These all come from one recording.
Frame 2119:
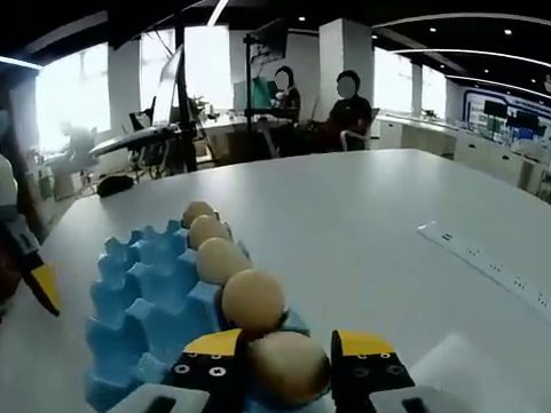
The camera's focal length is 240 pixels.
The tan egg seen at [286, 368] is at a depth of 0.08 m.
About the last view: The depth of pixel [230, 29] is 3.76 m.
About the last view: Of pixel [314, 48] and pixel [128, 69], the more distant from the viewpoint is pixel [314, 48].
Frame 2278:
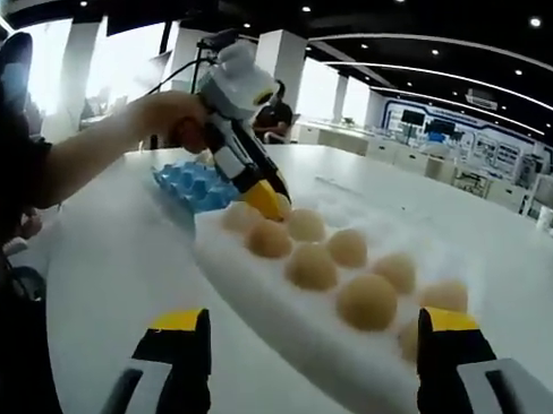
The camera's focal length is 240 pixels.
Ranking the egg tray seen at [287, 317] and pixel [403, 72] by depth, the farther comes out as pixel [403, 72].
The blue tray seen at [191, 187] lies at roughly 0.35 m from the camera.
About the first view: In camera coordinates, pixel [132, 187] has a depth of 0.52 m.
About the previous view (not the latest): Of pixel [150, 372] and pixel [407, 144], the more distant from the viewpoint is pixel [407, 144].
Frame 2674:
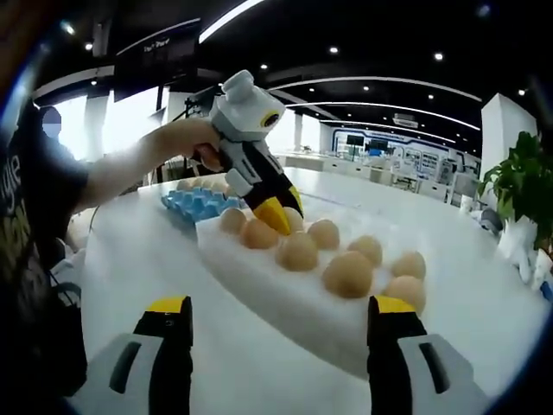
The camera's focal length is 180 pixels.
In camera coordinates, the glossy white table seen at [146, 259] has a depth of 0.20 m.
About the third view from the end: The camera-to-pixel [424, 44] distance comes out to 3.84 m.
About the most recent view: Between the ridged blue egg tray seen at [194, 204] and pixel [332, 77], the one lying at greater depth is pixel [332, 77].
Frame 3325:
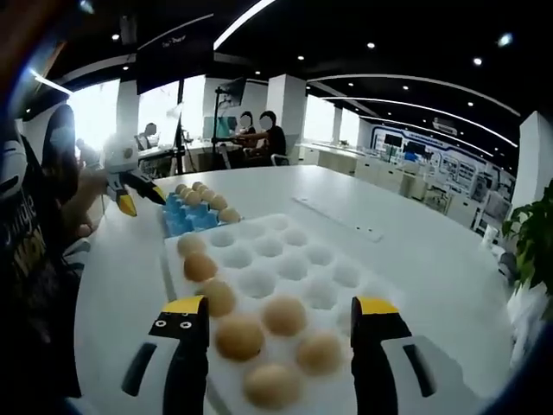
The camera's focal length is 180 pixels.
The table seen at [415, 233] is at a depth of 0.42 m.
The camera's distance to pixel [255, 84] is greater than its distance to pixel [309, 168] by 3.15 m.
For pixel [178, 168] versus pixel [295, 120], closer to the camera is pixel [178, 168].
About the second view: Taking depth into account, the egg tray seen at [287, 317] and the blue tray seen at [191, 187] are 0.26 m apart.
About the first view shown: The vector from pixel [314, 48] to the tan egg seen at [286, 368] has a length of 5.61 m.
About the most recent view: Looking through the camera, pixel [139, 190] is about 0.30 m away.
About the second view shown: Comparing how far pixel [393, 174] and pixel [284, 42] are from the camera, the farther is pixel [284, 42].
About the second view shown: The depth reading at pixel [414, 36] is 2.84 m.
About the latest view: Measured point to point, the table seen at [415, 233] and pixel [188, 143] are 3.21 m apart.
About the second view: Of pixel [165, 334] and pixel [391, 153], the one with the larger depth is pixel [391, 153].
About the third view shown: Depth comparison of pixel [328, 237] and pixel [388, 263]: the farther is pixel [328, 237].
